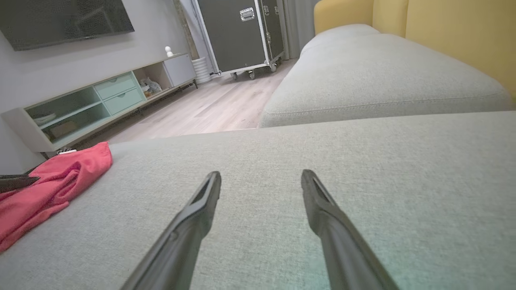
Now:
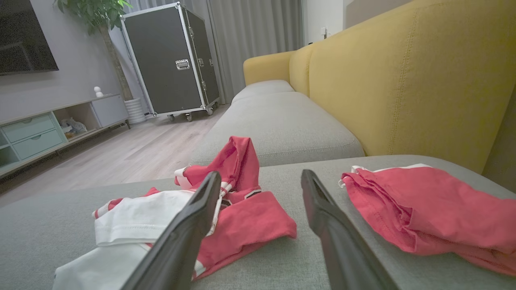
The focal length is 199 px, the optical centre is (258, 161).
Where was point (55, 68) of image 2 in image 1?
[132, 30]
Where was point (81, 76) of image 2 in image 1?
[154, 37]
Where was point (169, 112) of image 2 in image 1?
[232, 70]
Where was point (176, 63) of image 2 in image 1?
[241, 13]
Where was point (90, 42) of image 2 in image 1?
[159, 0]
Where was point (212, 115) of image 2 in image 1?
[276, 72]
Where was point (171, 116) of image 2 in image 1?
[234, 74]
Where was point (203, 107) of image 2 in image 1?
[267, 62]
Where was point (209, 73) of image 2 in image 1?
[274, 24]
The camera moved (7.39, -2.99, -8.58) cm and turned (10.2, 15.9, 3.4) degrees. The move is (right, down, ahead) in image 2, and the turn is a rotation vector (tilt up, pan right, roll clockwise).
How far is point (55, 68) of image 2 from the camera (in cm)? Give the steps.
In image 1: (132, 30)
Lens distortion: too large to triangulate
Depth by eye ≈ 202.9 cm
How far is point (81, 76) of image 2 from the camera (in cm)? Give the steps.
In image 1: (154, 37)
Lens distortion: too large to triangulate
Depth by eye ≈ 242.4 cm
